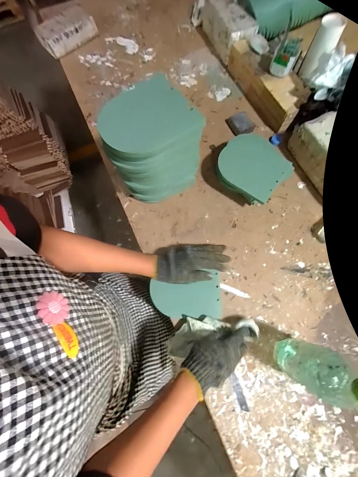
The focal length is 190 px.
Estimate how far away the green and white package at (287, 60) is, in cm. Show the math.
Endpoints: (296, 38), (277, 77)
Physical span ≈ 12.3 cm
Apparent span = √((296 - 277)² + (77 - 38)²) = 43 px
Distance = focal length · physical span / apparent span = 190 · 12.3 / 43 = 54.3 cm
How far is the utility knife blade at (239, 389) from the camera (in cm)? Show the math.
Endpoints: (233, 372), (246, 412)
Physical span ≈ 9.0 cm
Apparent span = √((246 - 233)² + (412 - 372)²) = 42 px
Distance = focal length · physical span / apparent span = 190 · 9.0 / 42 = 40.7 cm
